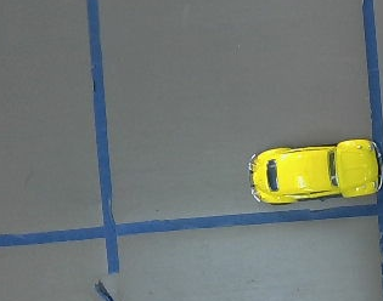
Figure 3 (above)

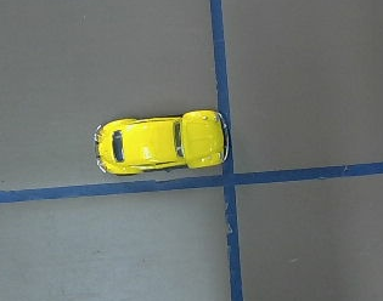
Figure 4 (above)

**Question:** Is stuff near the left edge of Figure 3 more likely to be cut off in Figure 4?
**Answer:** Yes.

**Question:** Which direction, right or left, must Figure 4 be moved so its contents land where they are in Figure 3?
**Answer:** Right.

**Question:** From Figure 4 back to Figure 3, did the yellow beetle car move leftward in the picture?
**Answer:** No.

